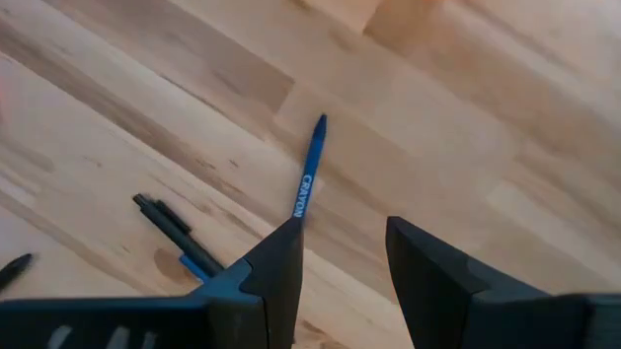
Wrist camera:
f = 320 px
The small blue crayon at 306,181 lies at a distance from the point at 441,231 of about 91 mm.
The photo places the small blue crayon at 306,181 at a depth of 203 mm.
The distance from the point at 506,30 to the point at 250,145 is 169 mm.
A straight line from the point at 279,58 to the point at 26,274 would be 243 mm long.
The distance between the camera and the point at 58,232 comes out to 232 mm.
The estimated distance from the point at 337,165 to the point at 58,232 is 206 mm.
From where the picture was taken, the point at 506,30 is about 182 mm away.
